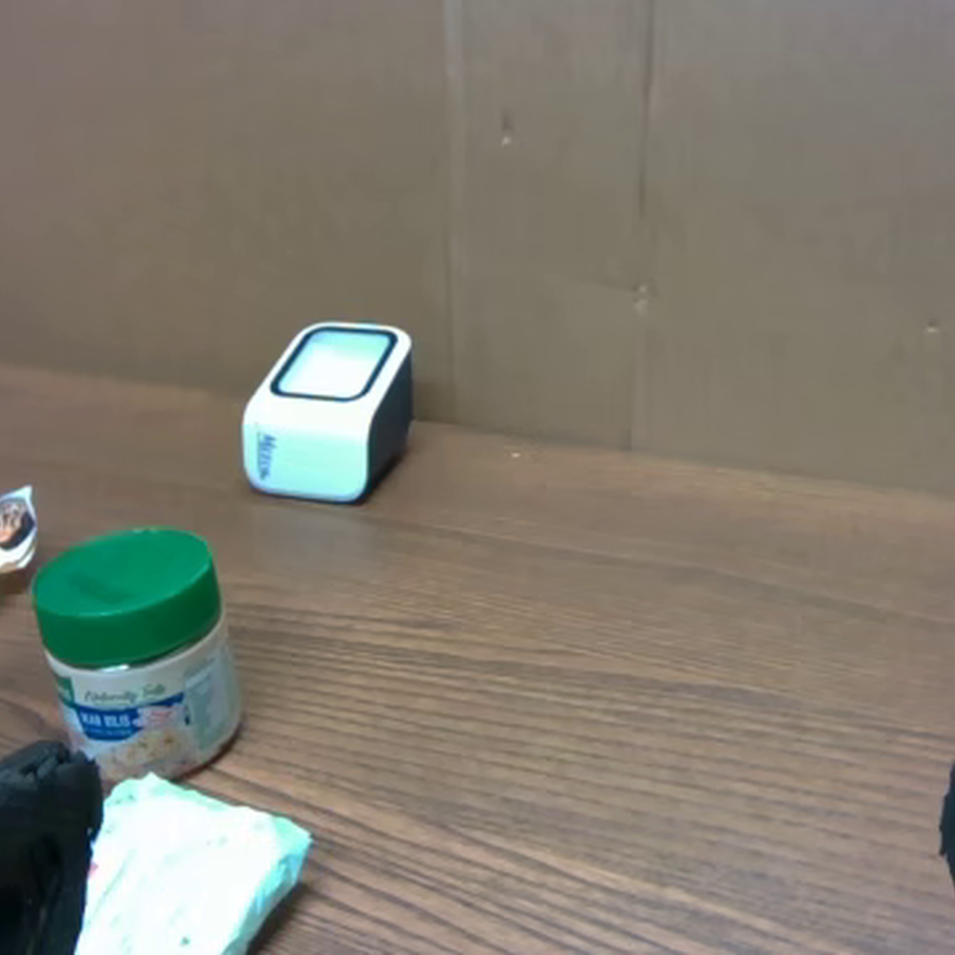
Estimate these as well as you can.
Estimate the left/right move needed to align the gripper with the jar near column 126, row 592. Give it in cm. left: 15.5
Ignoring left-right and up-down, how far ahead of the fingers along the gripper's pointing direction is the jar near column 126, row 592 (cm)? 19.9
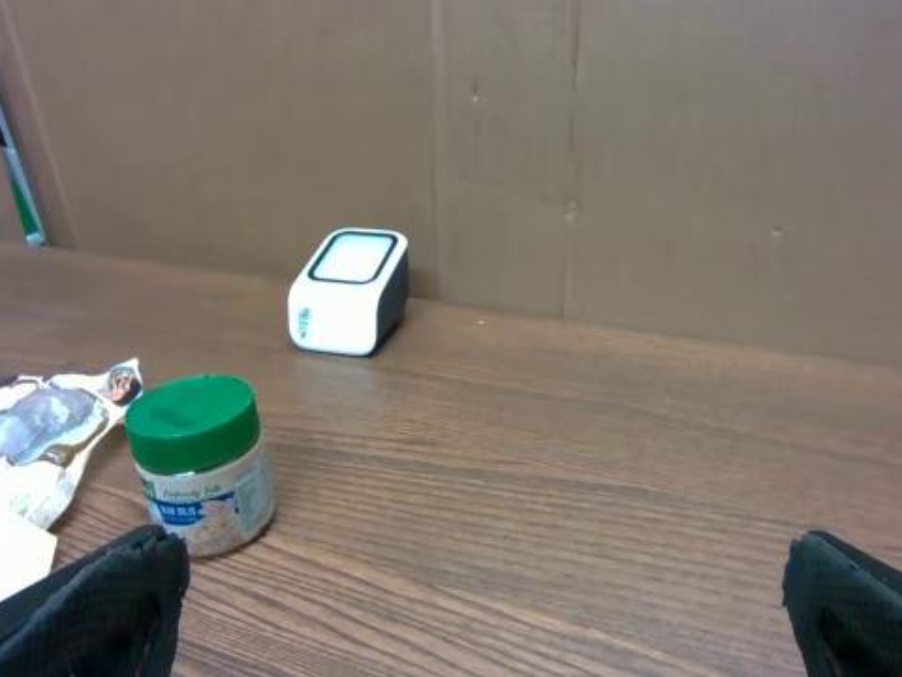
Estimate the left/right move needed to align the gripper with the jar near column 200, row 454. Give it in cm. left: 15.4
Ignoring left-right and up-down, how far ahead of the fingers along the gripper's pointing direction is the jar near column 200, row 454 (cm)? 18.5
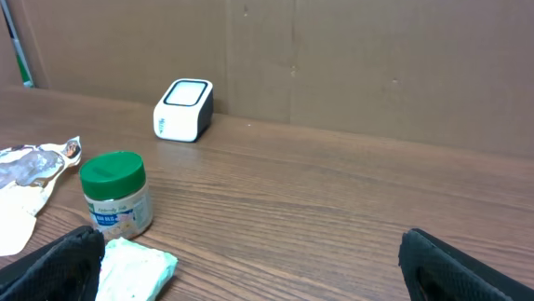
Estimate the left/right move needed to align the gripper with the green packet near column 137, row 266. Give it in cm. left: 11.0
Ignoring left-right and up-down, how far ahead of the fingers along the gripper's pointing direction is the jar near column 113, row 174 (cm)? 19.7
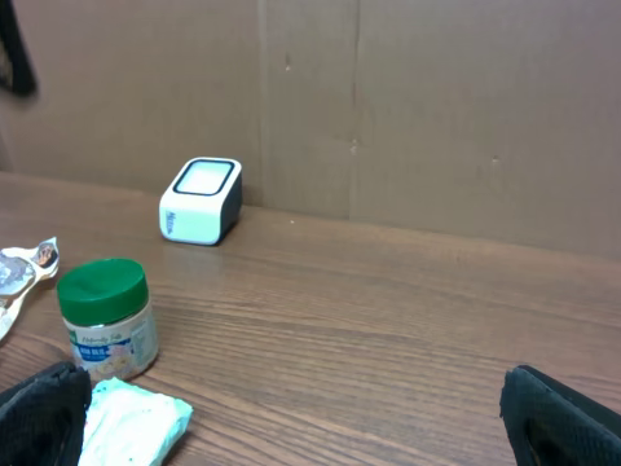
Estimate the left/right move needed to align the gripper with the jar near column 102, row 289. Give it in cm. left: 15.5
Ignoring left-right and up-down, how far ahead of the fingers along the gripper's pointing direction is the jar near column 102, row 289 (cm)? 19.9
